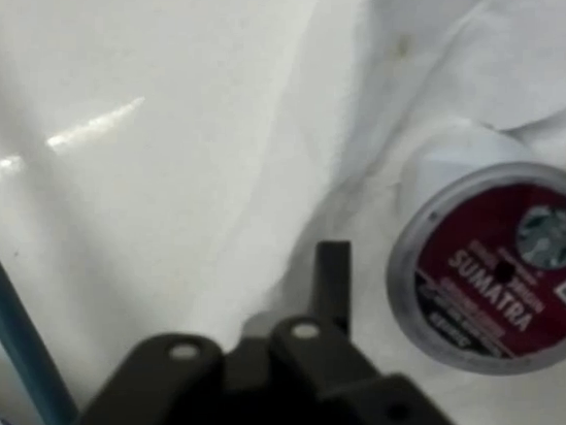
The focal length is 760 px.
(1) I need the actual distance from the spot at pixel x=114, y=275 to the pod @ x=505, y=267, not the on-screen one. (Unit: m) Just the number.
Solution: 0.110
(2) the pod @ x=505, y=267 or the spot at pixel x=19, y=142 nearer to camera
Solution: pod @ x=505, y=267
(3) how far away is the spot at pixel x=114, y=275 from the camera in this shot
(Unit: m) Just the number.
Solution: 0.213
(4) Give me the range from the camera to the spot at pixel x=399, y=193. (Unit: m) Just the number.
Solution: 0.193
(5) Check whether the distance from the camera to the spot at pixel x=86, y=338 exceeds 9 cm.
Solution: Yes.
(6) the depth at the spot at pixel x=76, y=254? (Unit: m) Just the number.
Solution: 0.211
